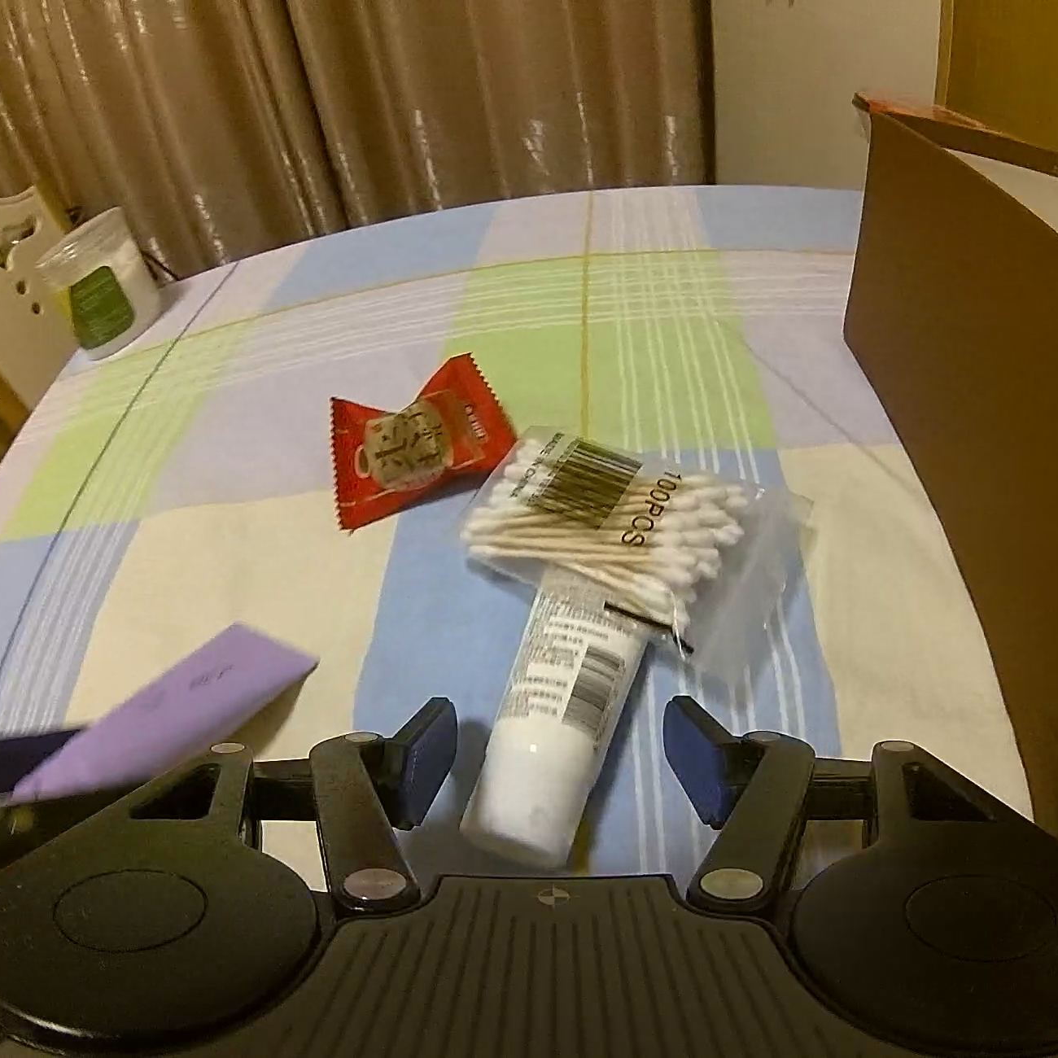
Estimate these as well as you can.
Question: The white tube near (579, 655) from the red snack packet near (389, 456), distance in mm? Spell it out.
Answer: One hundred seven millimetres

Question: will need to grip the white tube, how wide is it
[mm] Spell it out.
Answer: Twenty-nine millimetres

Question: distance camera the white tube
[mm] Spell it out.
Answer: One hundred fifty-eight millimetres

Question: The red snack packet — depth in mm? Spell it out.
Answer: Two hundred fourteen millimetres

